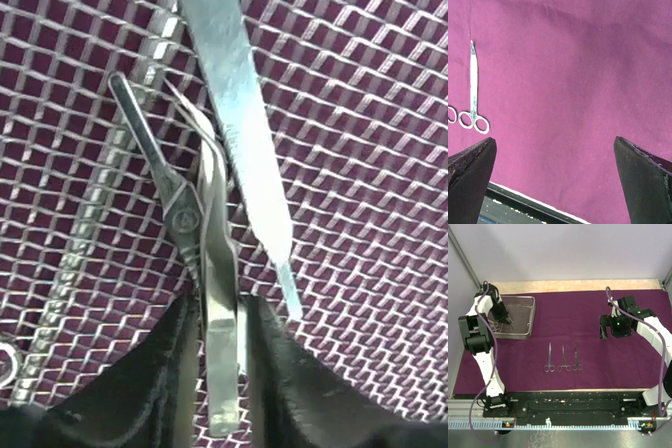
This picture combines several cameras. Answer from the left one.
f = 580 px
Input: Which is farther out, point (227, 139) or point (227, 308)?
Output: Point (227, 308).
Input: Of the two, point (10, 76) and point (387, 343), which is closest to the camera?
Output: Point (10, 76).
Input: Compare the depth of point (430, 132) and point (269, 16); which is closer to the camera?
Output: Point (269, 16).
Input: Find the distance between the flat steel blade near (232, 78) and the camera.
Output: About 12.2 centimeters.
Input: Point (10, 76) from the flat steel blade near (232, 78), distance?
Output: About 4.5 centimeters.
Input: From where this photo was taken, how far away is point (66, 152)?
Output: About 12.3 centimeters.
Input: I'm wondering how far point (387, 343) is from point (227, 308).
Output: About 6.3 centimeters.
